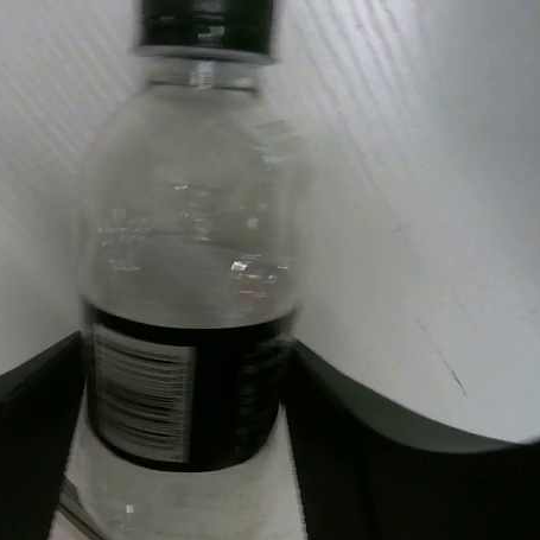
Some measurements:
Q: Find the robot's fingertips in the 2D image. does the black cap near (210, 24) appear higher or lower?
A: higher
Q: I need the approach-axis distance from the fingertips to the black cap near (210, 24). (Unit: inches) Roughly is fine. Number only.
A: 1
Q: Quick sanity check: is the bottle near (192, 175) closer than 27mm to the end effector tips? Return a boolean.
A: false
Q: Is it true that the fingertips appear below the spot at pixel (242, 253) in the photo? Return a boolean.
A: true
